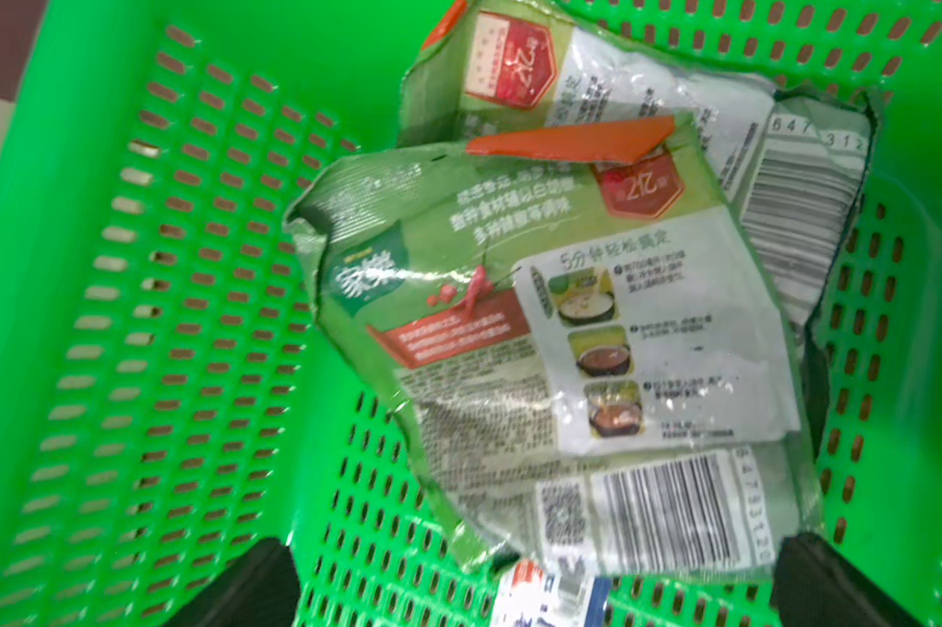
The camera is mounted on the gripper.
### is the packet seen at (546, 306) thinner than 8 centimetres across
No.

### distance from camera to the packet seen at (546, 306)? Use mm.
130

